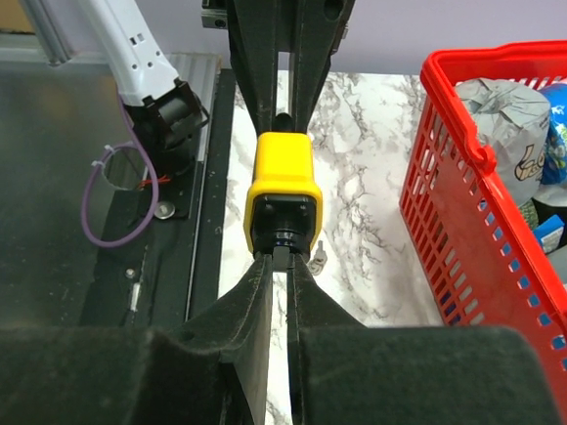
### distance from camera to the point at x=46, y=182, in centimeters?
57.9 centimeters.

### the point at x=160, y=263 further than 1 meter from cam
No.

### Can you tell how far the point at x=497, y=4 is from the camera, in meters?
0.683 meters.

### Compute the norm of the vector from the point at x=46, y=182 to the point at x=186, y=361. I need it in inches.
25.2 inches.

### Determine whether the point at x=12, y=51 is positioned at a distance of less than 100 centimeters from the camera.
Yes.

